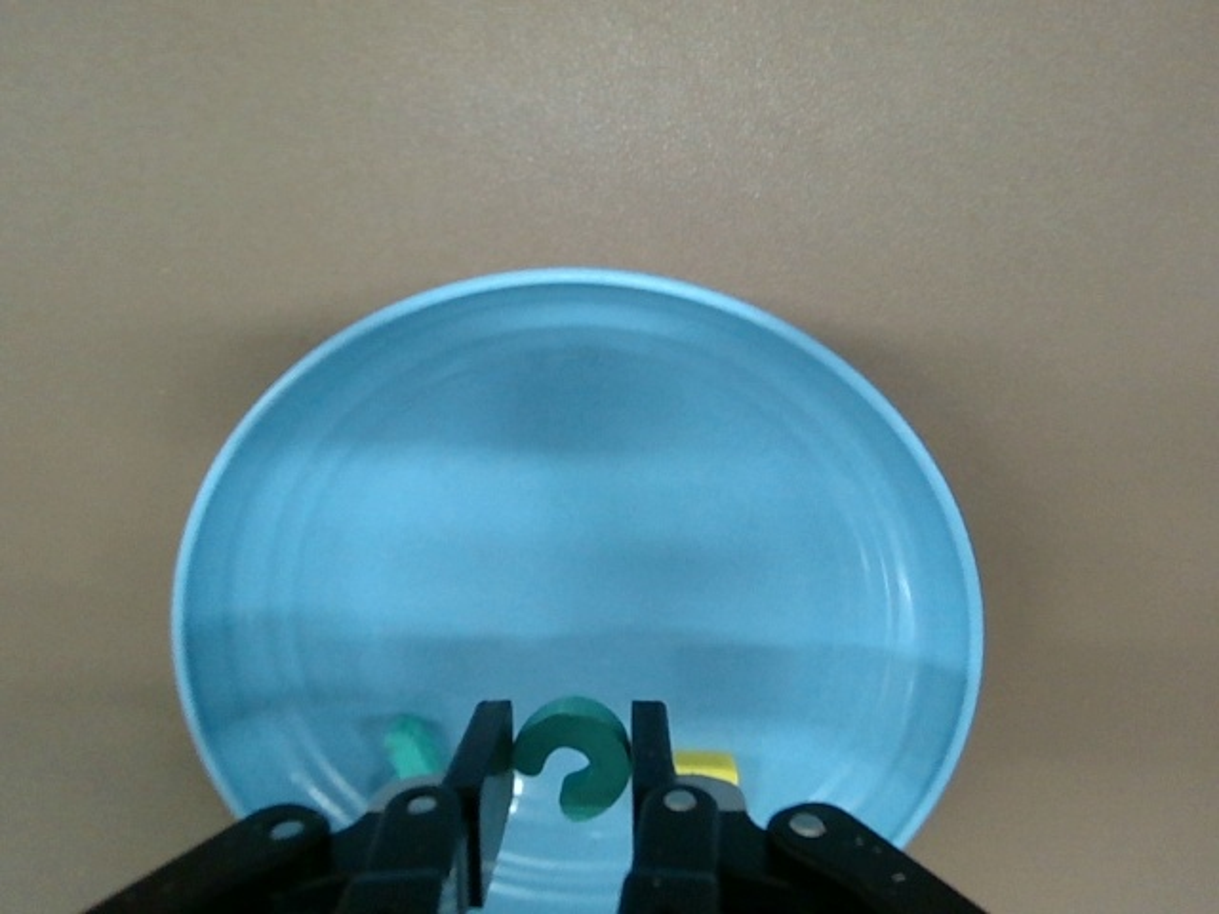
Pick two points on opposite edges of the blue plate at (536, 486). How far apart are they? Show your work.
Actual size ≈ 18.4 cm
Edges: (186, 537), (974, 564)
Size in the image = sqrt((974 - 186)^2 + (564 - 537)^2) = 788 px
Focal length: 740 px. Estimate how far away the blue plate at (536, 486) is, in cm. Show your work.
Depth = focal length * actual size / size in the image = 740 * 18.4 / 788 = 17.3 cm
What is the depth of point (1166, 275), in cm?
17.9
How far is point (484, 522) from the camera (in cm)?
19.5
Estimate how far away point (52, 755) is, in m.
0.222
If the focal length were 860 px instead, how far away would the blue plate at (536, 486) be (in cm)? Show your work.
Depth = focal length * actual size / size in the image = 860 * 18.4 / 788 = 20.1 cm
